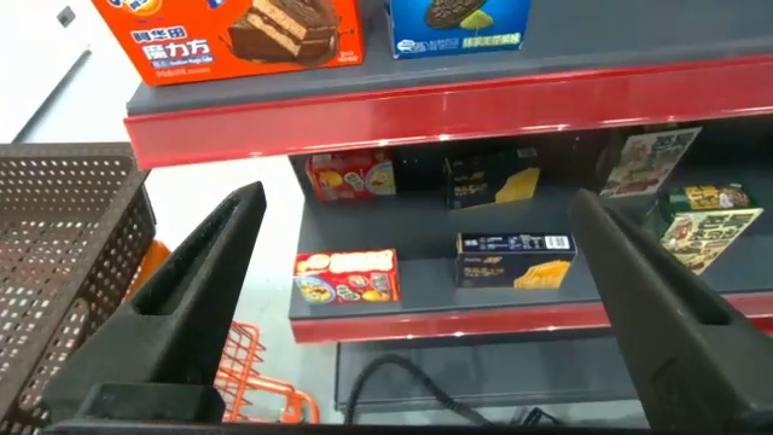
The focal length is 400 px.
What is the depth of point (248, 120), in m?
0.283
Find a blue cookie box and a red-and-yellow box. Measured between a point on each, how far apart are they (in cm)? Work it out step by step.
Blue cookie box: pixel (419, 41), depth ~ 27.6 cm
Red-and-yellow box: pixel (191, 40), depth ~ 27.3 cm
Difference in the image plane ~ 15.7 cm
Depth difference = 27.6 - 27.3 = 0.3 cm
Distance = sqrt(difference in the image plane**2 + depth difference**2) = sqrt(15.7**2 + 0.3**2) = 15.7 cm
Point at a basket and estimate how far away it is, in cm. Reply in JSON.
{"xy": [76, 213], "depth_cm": 40.9}
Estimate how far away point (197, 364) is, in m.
0.085
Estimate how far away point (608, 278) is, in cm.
10.5
